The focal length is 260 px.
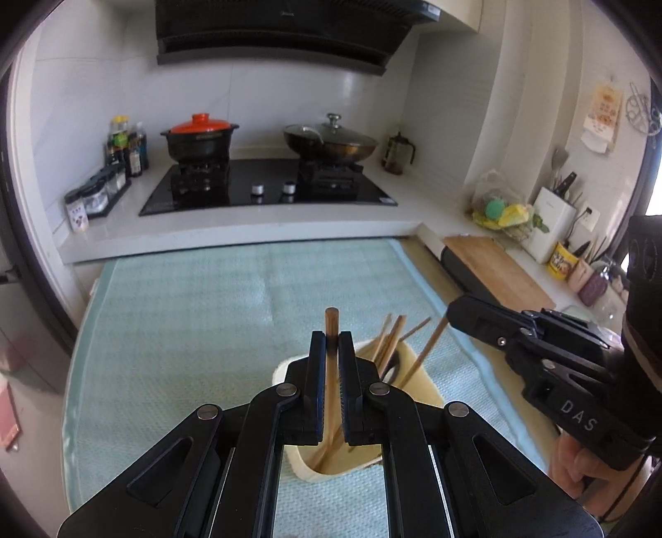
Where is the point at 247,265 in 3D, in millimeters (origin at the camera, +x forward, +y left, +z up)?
(532, 175, 19)

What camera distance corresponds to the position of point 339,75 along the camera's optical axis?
2.733ft

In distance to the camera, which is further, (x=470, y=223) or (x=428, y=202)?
(x=428, y=202)

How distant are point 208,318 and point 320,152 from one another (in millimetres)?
548

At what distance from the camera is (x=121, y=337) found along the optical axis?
13.08 inches

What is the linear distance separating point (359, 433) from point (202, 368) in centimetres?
35.7

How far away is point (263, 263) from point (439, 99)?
0.932 metres

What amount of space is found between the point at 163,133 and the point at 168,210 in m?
0.270

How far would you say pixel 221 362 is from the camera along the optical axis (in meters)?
0.357

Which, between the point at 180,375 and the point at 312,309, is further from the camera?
the point at 312,309

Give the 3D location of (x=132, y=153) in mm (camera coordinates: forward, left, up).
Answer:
(660, 728, 446)

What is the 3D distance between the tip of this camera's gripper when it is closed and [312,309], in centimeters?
34.8

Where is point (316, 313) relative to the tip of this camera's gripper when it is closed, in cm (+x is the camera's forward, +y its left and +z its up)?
(33.9, 2.2, -3.9)

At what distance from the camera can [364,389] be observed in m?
0.079

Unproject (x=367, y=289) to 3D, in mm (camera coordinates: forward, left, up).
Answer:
(540, -82, -34)

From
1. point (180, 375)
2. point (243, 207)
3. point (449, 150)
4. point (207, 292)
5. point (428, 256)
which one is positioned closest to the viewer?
point (180, 375)

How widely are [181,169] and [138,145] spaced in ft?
1.046

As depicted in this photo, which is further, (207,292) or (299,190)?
(299,190)

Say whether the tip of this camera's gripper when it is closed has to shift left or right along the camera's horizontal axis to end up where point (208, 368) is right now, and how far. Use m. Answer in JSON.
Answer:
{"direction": "left", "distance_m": 0.185}

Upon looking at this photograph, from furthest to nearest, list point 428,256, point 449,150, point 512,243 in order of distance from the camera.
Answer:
point 449,150 → point 512,243 → point 428,256

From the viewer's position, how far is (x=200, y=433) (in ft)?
0.180

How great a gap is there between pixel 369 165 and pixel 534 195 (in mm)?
737

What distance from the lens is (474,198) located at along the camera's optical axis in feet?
2.568

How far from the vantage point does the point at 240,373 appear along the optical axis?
0.350 meters

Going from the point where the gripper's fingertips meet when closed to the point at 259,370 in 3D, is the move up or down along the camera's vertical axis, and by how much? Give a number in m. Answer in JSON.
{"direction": "down", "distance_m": 0.113}

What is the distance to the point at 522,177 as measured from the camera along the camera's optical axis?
685 mm

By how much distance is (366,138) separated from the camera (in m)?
0.753
